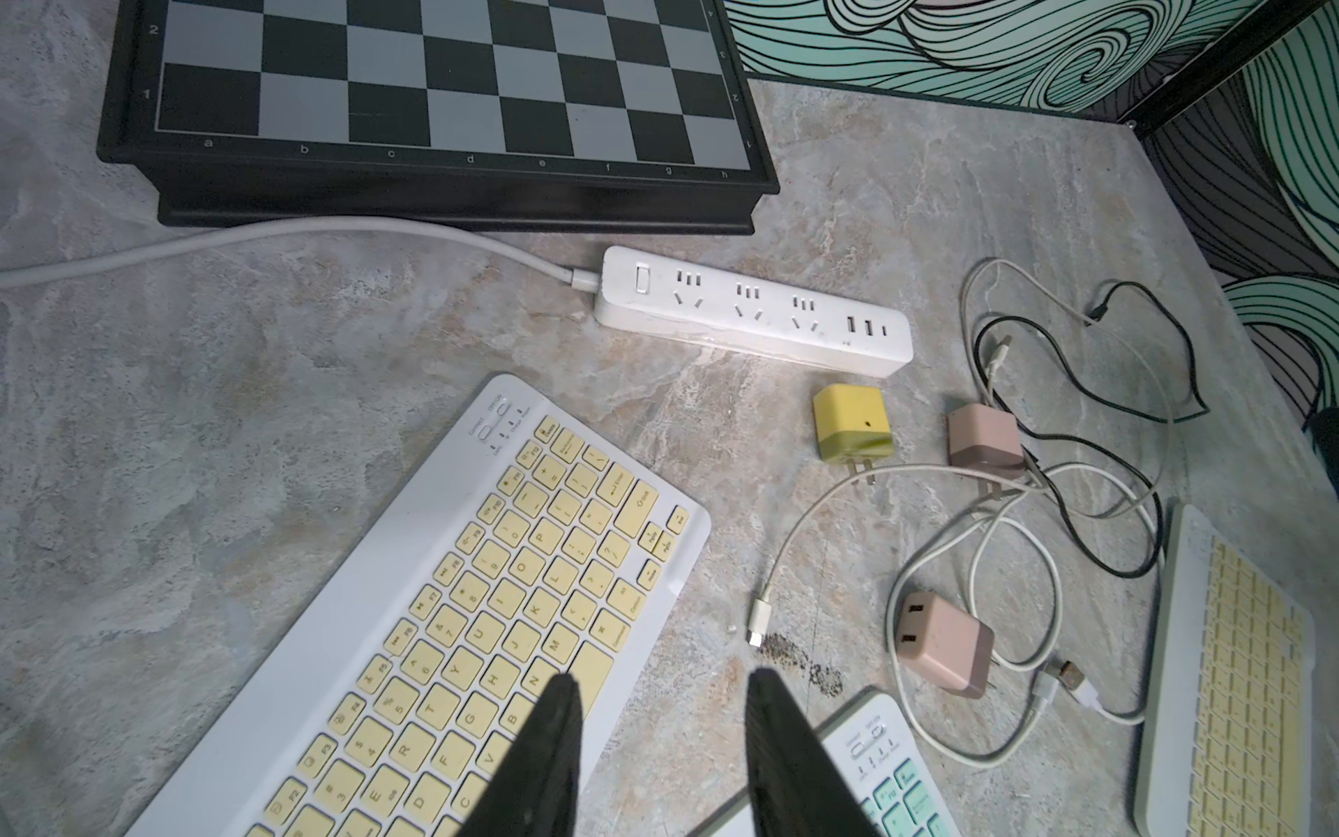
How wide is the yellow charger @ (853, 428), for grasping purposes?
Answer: 4.6 centimetres.
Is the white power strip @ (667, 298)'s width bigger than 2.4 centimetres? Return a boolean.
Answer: True
